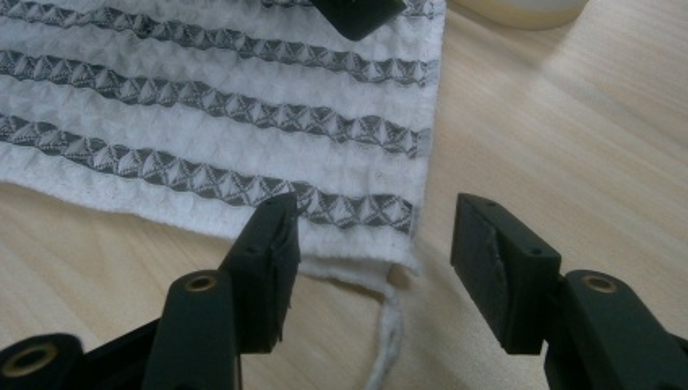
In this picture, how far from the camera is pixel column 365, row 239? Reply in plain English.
The camera is 4.3 inches from pixel column 365, row 239.
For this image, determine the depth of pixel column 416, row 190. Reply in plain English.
Roughly 4.8 inches from the viewpoint.
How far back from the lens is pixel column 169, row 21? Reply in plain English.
6.5 inches from the camera.
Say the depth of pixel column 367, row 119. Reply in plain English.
That's 5.4 inches.
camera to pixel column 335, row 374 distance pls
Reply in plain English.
Somewhere near 4.1 inches.
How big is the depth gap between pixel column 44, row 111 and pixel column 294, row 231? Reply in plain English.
2.2 inches more distance.
